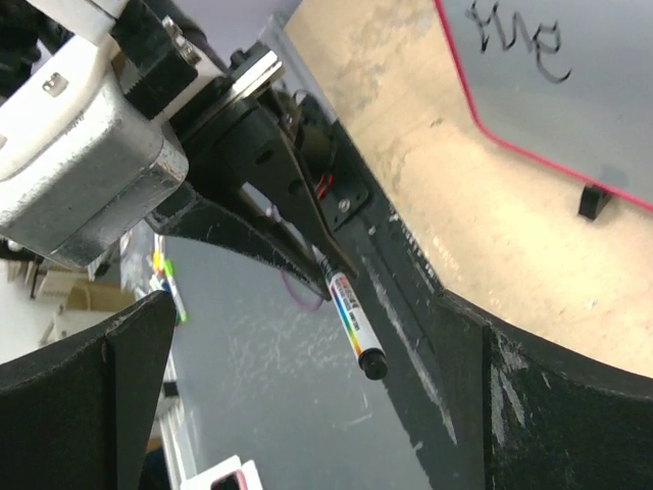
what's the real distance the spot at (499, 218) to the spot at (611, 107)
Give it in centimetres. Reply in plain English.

Straight line: 15.8 centimeters.

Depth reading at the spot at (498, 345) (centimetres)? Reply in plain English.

Its depth is about 9.8 centimeters.

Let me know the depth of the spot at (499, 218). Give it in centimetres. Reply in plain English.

About 41.7 centimeters.

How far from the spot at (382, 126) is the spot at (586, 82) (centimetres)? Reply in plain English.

It's about 27.8 centimeters.

